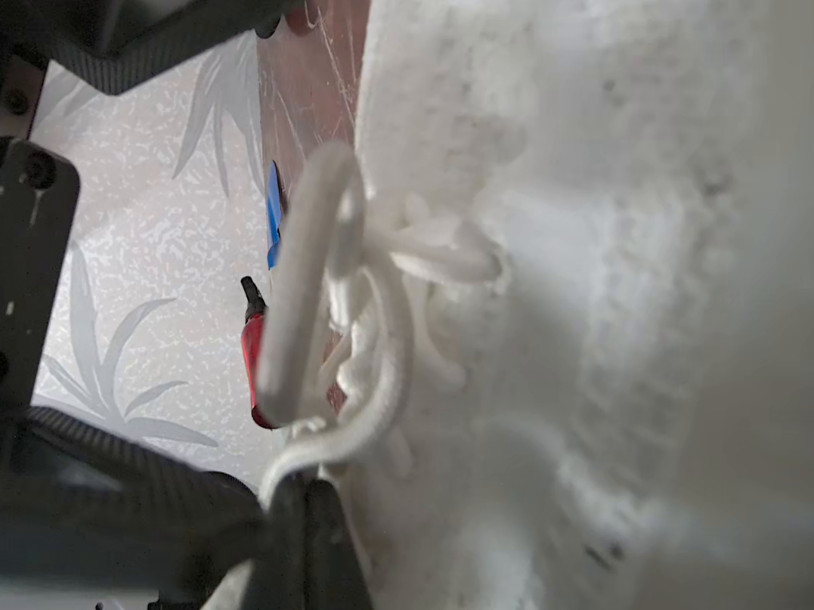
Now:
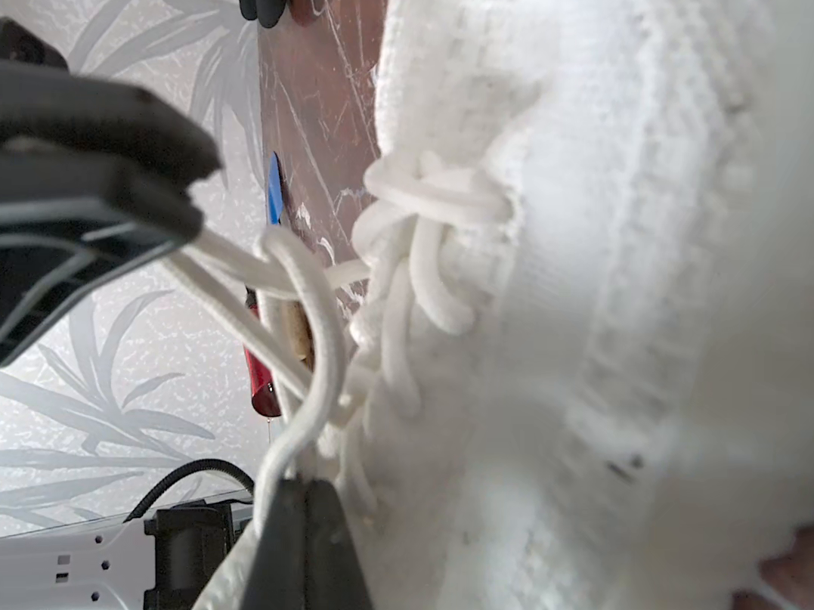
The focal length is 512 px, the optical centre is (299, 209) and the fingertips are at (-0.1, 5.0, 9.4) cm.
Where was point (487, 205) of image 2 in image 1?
[474, 264]
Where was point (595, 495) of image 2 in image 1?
[576, 578]
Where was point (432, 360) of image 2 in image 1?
[423, 419]
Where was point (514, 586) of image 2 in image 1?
out of view
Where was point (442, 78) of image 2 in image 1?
[424, 117]
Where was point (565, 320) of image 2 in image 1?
[553, 387]
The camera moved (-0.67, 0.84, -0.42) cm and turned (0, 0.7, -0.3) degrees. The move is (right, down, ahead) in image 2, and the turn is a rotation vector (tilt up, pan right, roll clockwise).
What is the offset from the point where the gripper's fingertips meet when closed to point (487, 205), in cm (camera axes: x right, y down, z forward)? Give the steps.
In image 1: (474, 264)
Lens distortion: small
With the camera's turn undone = (474, 264) rotated by (0, -0.7, 0.3) degrees = (467, 265)
Shift in y = 265 - 205 = 60 px
Pixels from centre = 265 - 209 = 56 px
Depth = (focal length * move down - pixels from centre * move ahead) / shift = (512 * 0.84 - 56 * (-0.42)) / 60 = (430.08 - (-23.52)) / 60 = 453.6 / 60 = 7.6 cm
Right of the camera = (x - centre x) * depth / focal length = (487 - 299) * 7.6 / 512 = 2.8 cm
Down from the camera = (y - centre y) * depth / focal length = (205 - 209) * 7.6 / 512 = -0.1 cm
From the fingertips = (right, down, depth) - fingertips = (2.8, -0.1, 7.6) - (-0.1, 5.0, 9.4) = (2.9, -5.1, -1.8) cm
Between the fingers? no
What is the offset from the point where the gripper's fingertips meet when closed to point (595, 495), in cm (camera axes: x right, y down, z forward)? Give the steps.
In image 1: (576, 578)
Lens distortion: small
With the camera's turn undone = (576, 578) rotated by (0, -0.7, 0.3) degrees = (566, 577)
Shift in y = 577 - 495 = 82 px
Pixels from centre = 577 - 209 = 368 px
Depth = (focal length * move down - pixels from centre * move ahead) / shift = (512 * 0.84 - 368 * (-0.42)) / 82 = (430.08 - (-154.56)) / 82 = 584.64 / 82 = 7.1 cm
Right of the camera ~ 4.2 cm
Down from the camera ~ 3.7 cm
From the fingertips = (right, down, depth) - fingertips = (4.2, 3.7, 7.1) - (-0.1, 5.0, 9.4) = (4.3, -1.3, -2.3) cm
Between the fingers? no
